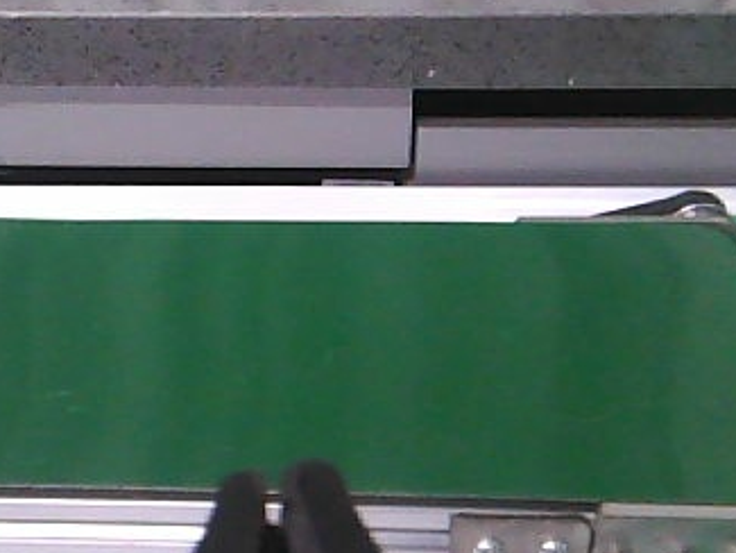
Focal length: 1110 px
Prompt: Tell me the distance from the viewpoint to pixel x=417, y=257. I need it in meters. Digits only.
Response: 0.385

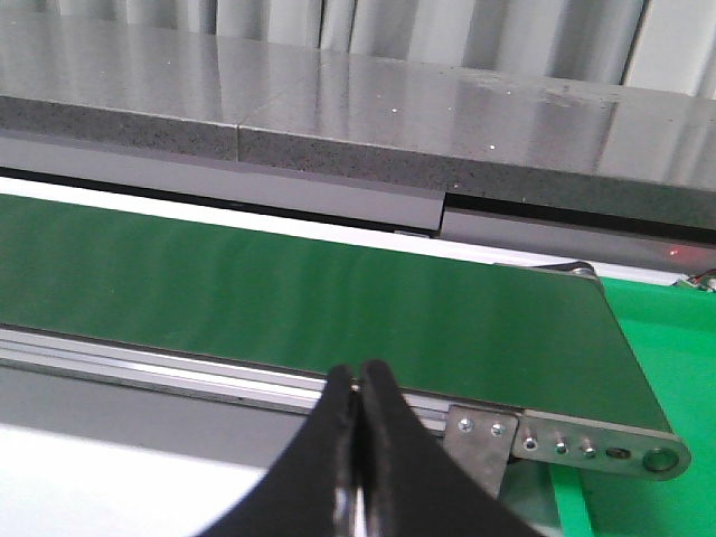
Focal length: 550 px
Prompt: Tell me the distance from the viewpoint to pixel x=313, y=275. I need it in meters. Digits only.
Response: 0.368

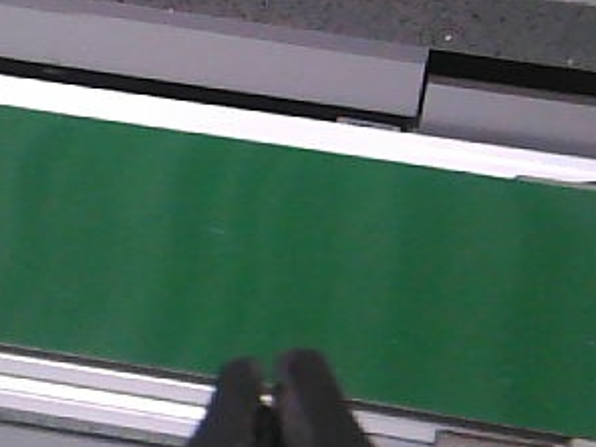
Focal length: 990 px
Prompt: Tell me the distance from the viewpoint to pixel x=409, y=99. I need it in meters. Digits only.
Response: 0.594

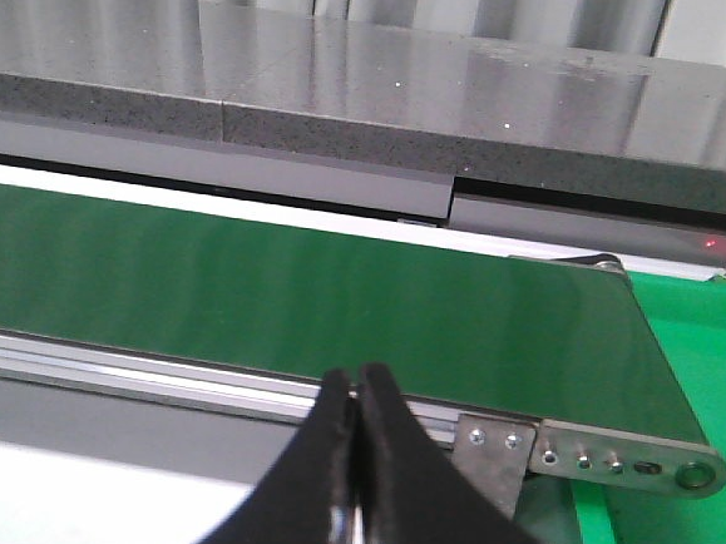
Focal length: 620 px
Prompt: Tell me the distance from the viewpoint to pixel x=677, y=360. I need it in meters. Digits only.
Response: 0.448

